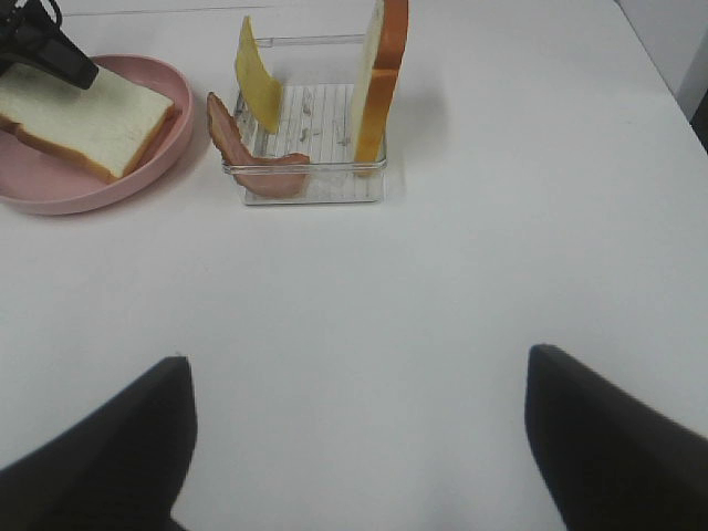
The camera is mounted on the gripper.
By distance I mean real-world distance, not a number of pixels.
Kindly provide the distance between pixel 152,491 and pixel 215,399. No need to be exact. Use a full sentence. Measured point to point, pixel 152,491 and pixel 215,399 are 28 centimeters apart.
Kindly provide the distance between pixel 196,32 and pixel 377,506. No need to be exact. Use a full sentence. Measured point to point, pixel 196,32 and pixel 377,506 are 56 centimeters apart.
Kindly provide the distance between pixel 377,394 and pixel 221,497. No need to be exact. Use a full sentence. Measured point to point, pixel 377,394 and pixel 221,497 are 11 centimeters apart.
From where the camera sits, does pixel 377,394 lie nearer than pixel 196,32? yes
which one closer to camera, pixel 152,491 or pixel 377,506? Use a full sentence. The nearer to the camera, of pixel 152,491 and pixel 377,506, is pixel 152,491.
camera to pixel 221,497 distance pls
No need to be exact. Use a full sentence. The camera is separated from pixel 221,497 by 33 centimeters.
